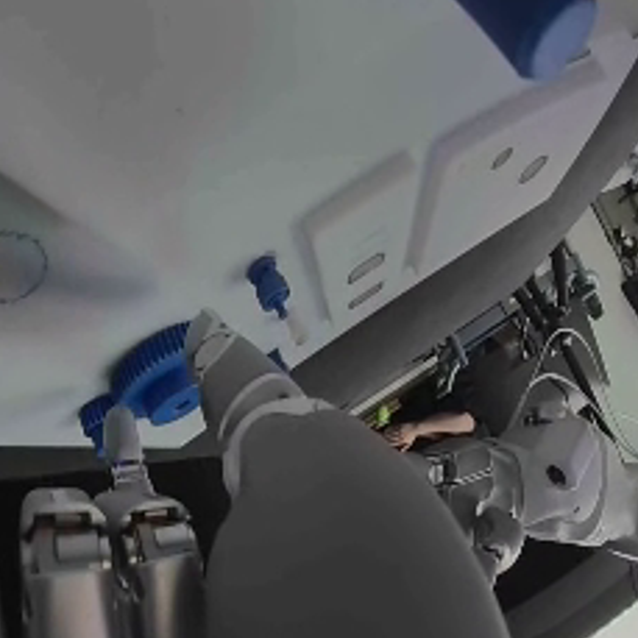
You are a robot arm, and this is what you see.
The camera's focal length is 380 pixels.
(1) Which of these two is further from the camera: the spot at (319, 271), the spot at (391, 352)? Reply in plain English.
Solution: The spot at (391, 352).
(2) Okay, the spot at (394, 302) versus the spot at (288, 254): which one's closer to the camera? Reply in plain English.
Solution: The spot at (288, 254) is nearer the lens.
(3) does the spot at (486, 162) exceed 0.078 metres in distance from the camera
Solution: Yes.
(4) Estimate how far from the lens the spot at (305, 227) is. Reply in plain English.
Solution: 0.157 metres, roughly.
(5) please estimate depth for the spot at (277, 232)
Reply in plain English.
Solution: It's 0.151 metres away.
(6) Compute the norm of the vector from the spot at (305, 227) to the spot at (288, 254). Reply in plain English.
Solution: Best guess: 0.016 metres.
